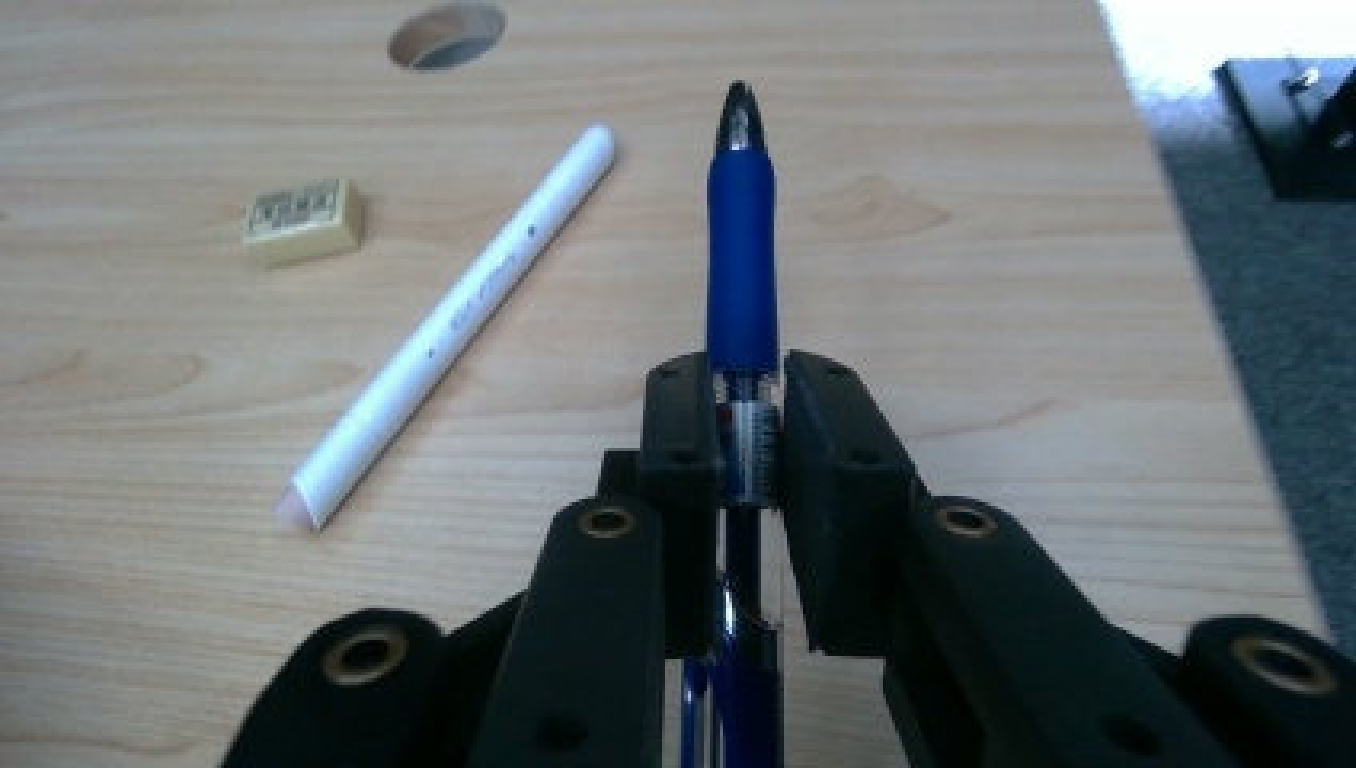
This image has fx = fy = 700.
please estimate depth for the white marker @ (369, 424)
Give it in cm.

17.4 cm

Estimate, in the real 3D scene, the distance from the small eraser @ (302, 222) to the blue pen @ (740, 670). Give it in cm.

19.8 cm

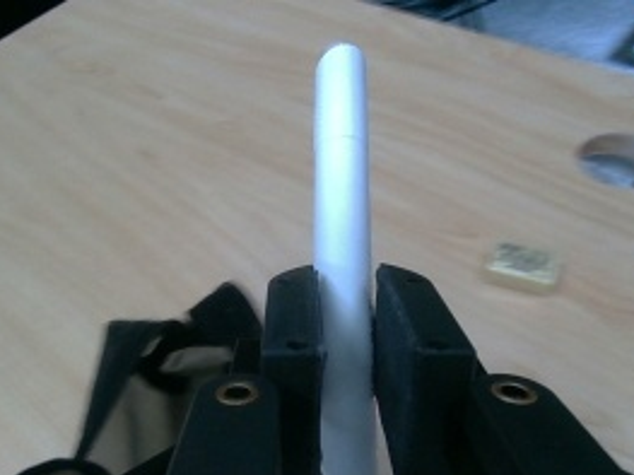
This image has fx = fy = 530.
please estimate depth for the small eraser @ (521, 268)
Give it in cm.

27.3 cm

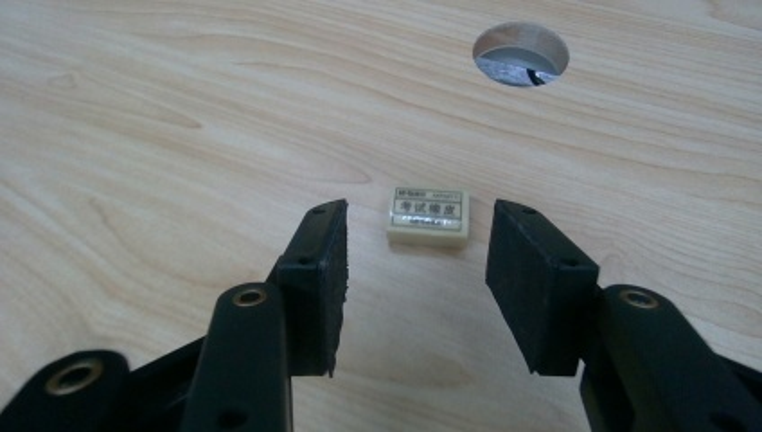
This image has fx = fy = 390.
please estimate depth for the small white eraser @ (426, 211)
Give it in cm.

15.6 cm

